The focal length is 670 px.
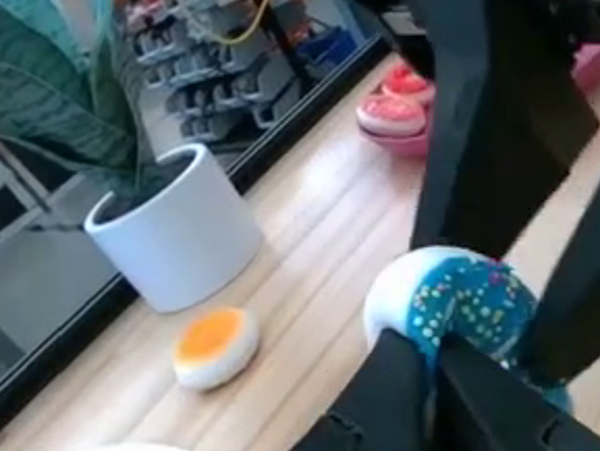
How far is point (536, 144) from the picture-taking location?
0.501 ft

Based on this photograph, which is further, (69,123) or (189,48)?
(189,48)

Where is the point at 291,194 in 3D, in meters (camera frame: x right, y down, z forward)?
(-0.005, -0.023, 0.514)

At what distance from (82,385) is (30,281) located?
3.15 metres

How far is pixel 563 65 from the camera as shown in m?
0.16

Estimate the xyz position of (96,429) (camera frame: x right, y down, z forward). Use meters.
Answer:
(-0.113, 0.114, 0.384)

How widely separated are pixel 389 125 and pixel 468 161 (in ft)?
1.05

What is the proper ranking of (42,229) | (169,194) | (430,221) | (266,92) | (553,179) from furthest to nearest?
(42,229), (266,92), (169,194), (553,179), (430,221)

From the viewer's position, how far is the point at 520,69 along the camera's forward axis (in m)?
0.15

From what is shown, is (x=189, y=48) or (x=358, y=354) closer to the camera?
(x=358, y=354)

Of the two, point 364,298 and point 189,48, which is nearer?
point 364,298

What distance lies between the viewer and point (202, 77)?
3.15 m

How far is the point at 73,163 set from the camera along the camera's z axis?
1.376 ft

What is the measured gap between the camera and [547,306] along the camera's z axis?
110 mm

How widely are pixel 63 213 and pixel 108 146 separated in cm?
374.3

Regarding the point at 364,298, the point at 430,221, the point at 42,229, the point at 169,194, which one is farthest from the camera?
the point at 42,229

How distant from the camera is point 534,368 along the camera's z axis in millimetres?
110

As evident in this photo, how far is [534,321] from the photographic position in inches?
4.36

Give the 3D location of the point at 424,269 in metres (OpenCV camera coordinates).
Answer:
(0.021, 0.007, 0.110)

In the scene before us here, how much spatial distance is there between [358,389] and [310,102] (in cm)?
55.9

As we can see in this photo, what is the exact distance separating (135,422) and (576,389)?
9.35 inches

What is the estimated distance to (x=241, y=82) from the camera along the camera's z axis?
3.08 metres

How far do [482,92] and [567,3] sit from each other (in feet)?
0.12
